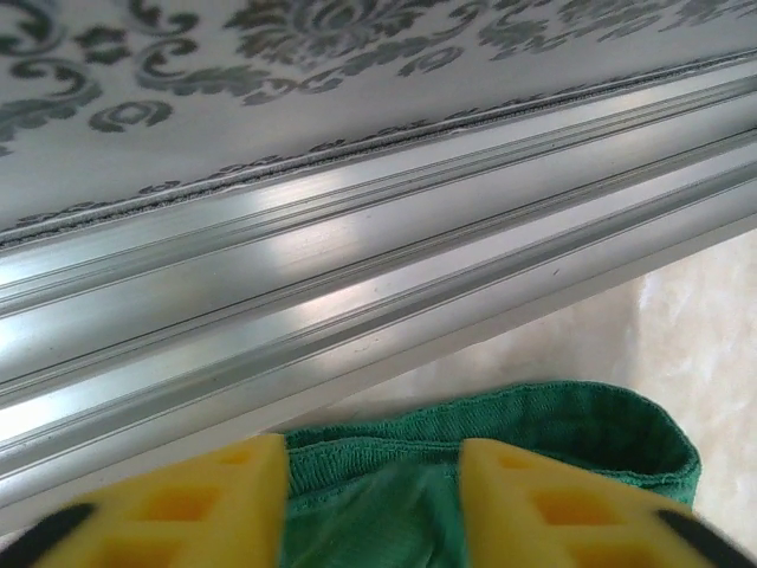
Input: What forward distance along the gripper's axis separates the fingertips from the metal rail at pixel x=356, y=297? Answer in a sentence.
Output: The along-axis distance from the fingertips to the metal rail at pixel x=356, y=297 works out to 65 mm.
